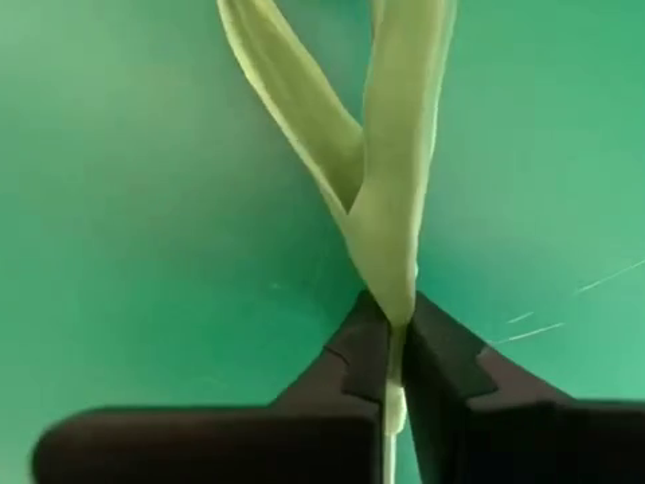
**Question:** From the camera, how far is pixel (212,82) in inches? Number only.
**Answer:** 4.0

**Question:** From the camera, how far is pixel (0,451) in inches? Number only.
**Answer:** 4.3

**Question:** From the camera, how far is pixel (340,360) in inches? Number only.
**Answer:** 2.7

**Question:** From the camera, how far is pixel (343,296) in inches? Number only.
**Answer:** 4.2

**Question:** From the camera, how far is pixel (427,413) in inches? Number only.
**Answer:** 2.9

